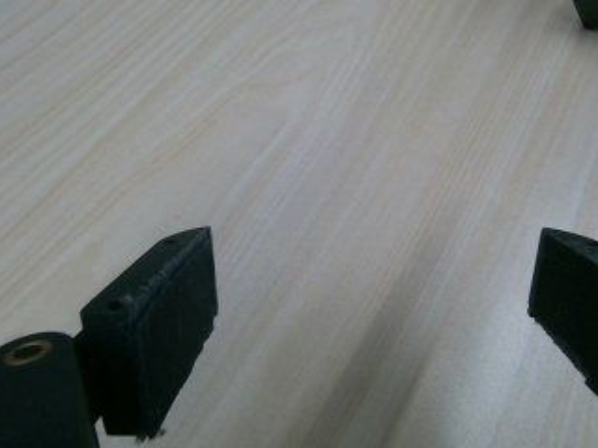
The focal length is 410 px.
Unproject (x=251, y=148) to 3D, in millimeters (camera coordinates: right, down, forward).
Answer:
(-19, -32, 172)

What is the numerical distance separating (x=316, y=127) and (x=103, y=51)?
4.25 inches

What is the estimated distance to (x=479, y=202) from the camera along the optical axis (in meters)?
0.158

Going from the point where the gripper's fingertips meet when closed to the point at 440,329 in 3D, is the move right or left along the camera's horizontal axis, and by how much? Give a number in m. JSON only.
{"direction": "right", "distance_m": 0.029}

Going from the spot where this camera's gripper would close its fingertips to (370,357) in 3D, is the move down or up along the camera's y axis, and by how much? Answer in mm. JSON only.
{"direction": "down", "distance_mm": 38}

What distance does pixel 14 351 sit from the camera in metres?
0.065

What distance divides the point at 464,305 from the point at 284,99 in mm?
115

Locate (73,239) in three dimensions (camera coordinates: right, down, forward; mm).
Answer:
(-83, 6, 159)

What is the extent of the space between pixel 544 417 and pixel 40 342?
0.468 ft

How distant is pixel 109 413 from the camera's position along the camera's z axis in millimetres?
69

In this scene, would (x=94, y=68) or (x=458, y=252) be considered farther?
(x=94, y=68)

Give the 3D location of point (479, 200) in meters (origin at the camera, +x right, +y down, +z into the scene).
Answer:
(0.073, -0.010, 0.159)

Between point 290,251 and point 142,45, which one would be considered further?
point 142,45

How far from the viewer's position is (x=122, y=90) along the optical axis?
0.187 m

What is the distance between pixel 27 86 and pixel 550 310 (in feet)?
0.720

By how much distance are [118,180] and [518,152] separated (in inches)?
6.58

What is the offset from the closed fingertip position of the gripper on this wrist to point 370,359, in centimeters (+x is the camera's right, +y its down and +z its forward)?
(0.4, 3.9, 2.5)

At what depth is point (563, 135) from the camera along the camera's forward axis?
0.170 meters

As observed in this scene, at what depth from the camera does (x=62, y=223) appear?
0.162m

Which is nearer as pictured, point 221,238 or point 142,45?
point 221,238

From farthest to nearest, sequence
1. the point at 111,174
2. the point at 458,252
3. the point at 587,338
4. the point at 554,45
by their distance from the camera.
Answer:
the point at 554,45 → the point at 111,174 → the point at 458,252 → the point at 587,338

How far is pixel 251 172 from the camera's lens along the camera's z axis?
168 mm

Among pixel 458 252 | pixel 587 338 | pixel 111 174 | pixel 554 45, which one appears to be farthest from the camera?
pixel 554 45

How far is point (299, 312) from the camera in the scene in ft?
0.474

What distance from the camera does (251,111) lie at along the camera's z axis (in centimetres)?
18.0

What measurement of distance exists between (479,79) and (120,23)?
0.175 meters

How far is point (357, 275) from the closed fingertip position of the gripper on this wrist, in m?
0.039
